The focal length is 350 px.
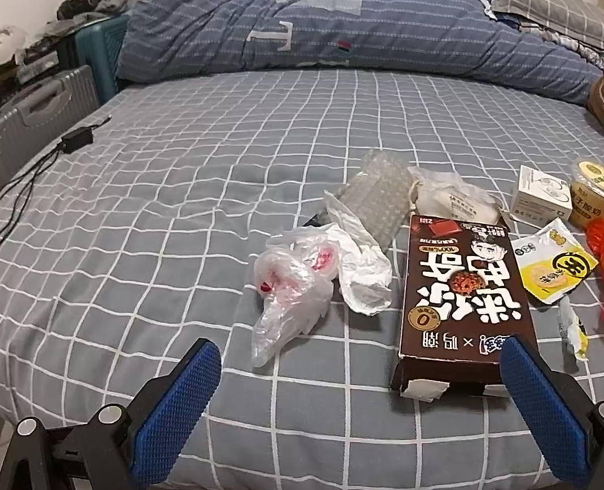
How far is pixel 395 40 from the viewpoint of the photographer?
2.508 feet

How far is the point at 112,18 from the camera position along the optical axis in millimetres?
826

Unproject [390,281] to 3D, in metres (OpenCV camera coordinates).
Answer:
(0.076, 0.032, 0.292)

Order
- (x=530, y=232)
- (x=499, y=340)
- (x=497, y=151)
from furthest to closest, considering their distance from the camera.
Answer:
(x=497, y=151)
(x=530, y=232)
(x=499, y=340)

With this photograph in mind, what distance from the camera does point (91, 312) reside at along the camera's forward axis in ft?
0.882

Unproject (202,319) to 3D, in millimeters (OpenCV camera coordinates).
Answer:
(-81, 59, 268)

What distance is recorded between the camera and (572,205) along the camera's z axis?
32.1cm

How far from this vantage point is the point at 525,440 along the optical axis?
6.91 inches

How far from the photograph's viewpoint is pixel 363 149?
479 millimetres

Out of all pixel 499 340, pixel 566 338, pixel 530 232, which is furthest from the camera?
pixel 530 232

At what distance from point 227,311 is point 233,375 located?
5.7cm

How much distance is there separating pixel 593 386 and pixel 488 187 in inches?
11.00

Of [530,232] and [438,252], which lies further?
[530,232]

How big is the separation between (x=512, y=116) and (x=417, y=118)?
25.6 centimetres

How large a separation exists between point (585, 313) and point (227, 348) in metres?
0.304

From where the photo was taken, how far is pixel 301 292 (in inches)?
8.93

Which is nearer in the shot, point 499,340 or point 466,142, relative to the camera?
point 499,340

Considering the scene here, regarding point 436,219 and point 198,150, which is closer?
point 436,219

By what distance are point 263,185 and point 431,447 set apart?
329 mm

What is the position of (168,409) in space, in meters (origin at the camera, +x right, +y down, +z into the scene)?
(-0.037, 0.042, 0.080)

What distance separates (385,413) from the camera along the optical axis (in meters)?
0.204

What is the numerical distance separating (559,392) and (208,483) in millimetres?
243

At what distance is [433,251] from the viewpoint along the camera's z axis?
0.822 ft
